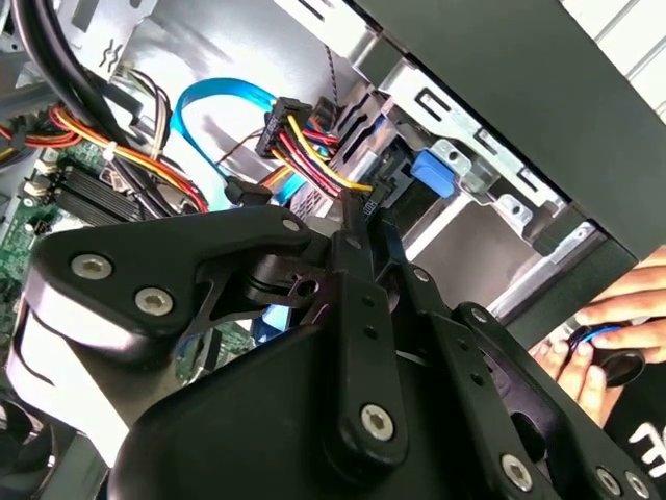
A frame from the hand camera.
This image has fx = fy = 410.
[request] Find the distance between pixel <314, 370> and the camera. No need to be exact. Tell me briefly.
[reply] Close to 8 cm.
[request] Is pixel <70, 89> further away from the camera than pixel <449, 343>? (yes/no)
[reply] Yes.
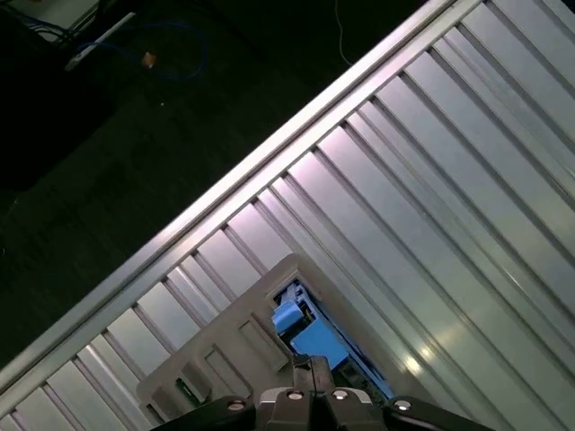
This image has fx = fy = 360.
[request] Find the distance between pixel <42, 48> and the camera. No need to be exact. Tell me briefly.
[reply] Close to 90 cm.
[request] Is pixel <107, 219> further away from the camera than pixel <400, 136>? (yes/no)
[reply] Yes.
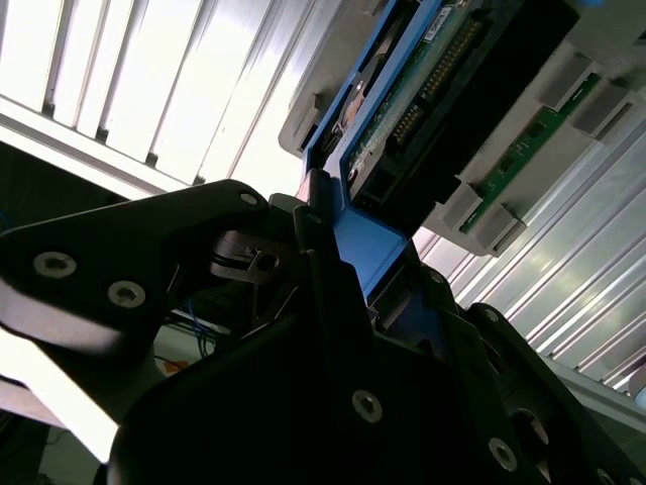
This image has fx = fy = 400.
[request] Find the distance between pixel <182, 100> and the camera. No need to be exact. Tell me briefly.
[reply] Close to 29 cm.
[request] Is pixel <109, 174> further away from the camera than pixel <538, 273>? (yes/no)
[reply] No.
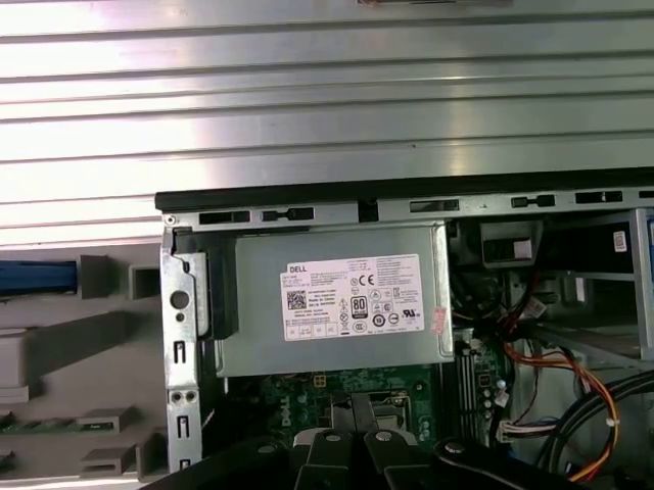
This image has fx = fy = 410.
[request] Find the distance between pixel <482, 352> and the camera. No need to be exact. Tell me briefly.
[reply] Close to 36 cm.
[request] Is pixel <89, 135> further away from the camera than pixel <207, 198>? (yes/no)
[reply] Yes.
